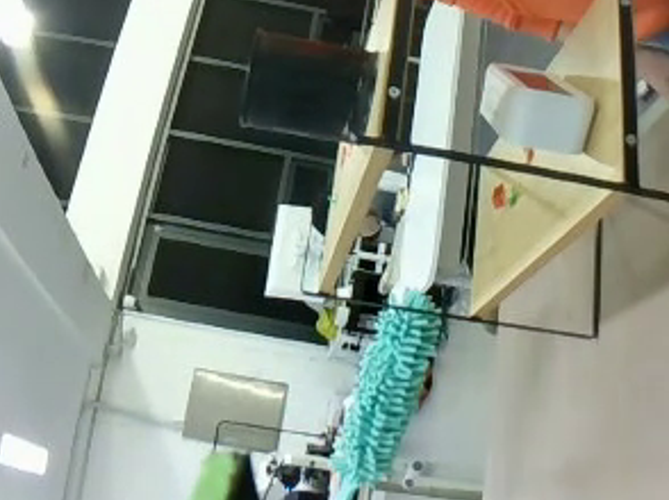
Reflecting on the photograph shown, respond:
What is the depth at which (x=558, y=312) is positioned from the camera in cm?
119.9

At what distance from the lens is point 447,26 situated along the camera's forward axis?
2.133 meters

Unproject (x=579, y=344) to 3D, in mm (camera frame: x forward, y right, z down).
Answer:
(1085, 330, 129)

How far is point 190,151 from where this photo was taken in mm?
4852

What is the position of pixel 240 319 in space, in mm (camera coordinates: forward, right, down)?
(4856, -558, 410)

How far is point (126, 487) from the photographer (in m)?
4.881

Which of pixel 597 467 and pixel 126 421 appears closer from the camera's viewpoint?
pixel 597 467

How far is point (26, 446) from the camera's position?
4.208 meters

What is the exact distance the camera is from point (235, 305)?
4852 mm

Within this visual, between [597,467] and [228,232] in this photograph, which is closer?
[597,467]

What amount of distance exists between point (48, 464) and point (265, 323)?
5.043 feet

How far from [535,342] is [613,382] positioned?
14.07 inches

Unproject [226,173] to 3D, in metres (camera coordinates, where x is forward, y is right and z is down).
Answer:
(4.857, -0.641, -0.448)

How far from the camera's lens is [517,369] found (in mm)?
1364

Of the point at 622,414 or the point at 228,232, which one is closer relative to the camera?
the point at 622,414

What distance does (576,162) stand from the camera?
0.634 metres

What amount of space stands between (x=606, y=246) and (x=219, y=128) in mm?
4016

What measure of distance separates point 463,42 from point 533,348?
3.373ft

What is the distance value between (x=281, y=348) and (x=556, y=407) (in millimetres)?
3899

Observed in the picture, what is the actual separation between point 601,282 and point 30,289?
358.0 cm

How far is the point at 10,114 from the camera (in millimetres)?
3452
